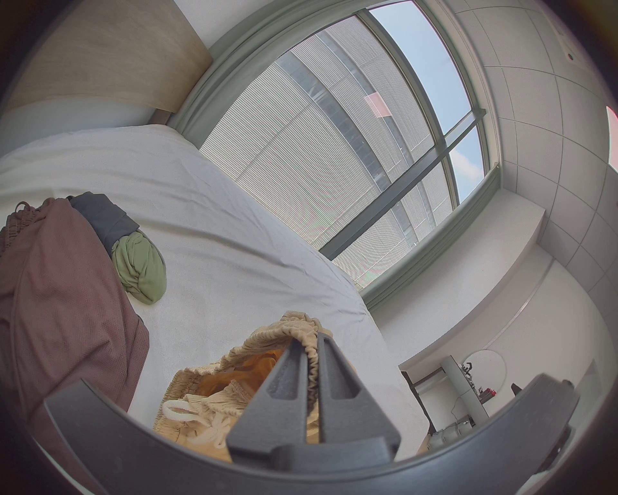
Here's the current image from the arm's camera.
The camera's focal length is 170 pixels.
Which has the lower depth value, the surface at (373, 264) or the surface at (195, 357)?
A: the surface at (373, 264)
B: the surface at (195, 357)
B: the surface at (195, 357)
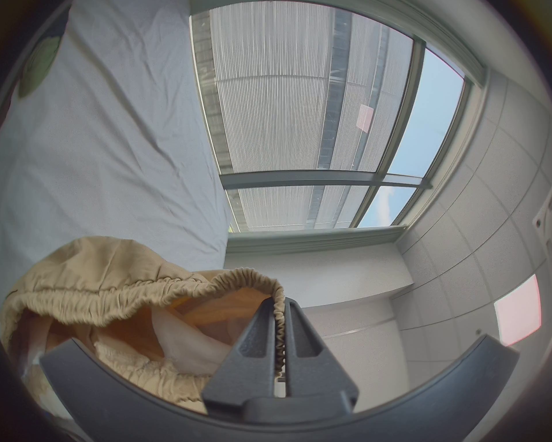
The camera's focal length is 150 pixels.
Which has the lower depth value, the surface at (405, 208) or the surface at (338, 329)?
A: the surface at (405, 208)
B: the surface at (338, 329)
A: the surface at (405, 208)
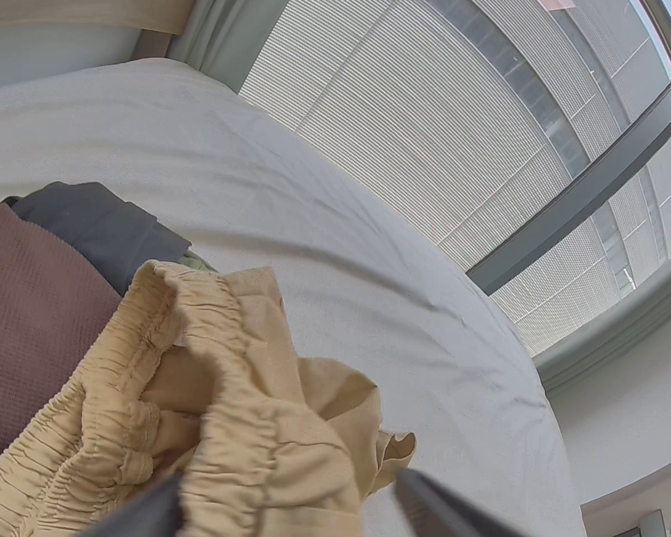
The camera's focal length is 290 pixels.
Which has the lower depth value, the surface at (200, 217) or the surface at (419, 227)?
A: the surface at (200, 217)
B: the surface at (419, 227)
A: the surface at (200, 217)
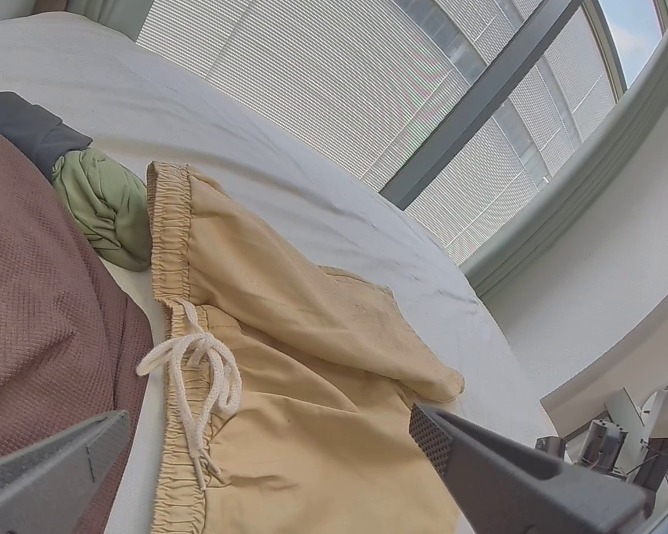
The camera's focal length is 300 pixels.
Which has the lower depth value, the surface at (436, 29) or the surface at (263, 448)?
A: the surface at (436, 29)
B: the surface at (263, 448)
B: the surface at (263, 448)
